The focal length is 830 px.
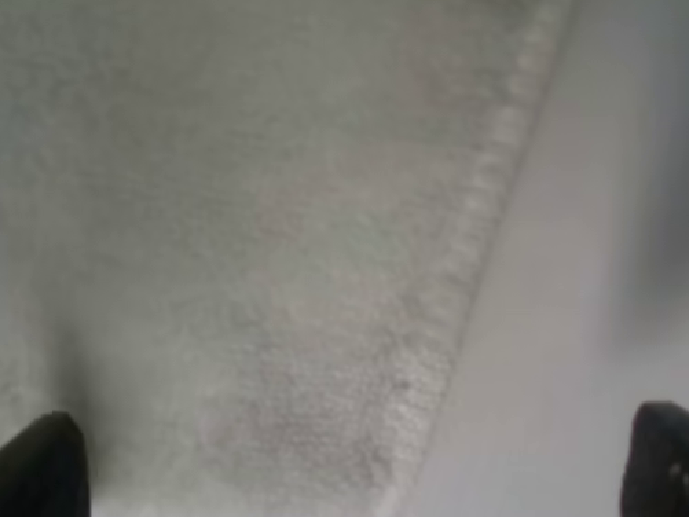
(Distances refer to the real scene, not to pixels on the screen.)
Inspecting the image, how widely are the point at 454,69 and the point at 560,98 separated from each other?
15 mm

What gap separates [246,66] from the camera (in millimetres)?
108

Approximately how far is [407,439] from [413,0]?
7.1 cm

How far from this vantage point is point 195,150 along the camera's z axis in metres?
0.11

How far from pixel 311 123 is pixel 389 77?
0.039 ft

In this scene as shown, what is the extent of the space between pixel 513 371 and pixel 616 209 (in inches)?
1.20

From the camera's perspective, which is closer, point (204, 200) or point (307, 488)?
point (204, 200)

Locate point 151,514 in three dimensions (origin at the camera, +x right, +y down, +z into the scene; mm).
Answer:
(-33, 43, 143)

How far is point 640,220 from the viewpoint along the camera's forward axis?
0.12m

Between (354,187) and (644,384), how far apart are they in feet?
0.19

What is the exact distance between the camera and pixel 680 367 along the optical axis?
0.13 metres

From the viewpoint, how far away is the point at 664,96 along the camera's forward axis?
0.371ft

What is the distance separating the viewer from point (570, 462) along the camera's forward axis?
143mm

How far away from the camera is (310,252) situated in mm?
121

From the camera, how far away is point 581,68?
11.1cm

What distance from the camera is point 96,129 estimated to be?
0.11 m

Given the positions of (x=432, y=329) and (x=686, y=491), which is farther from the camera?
(x=432, y=329)

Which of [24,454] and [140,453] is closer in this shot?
[24,454]

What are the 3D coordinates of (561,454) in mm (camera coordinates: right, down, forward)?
(36, 32, 142)

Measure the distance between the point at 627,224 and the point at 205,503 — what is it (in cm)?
8.2

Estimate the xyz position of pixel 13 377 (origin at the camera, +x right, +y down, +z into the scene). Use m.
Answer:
(-0.051, 0.018, 0.128)
